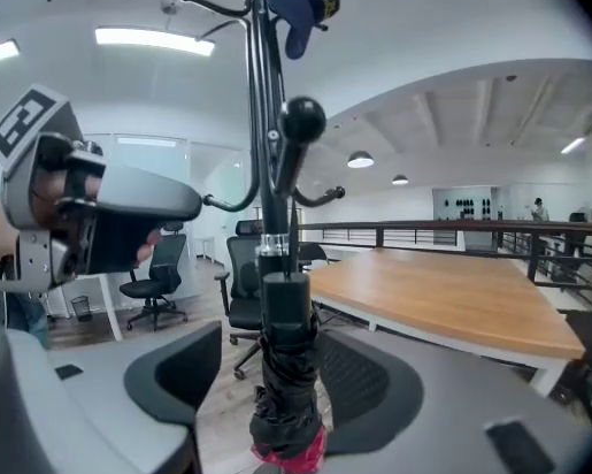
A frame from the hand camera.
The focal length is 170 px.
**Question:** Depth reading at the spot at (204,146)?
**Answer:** About 2.54m.

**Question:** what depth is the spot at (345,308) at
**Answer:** About 0.60m.

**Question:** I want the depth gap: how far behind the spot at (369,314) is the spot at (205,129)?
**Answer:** About 1.94m.

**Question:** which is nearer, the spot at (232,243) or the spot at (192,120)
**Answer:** The spot at (232,243).

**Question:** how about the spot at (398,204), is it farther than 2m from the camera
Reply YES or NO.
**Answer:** YES.

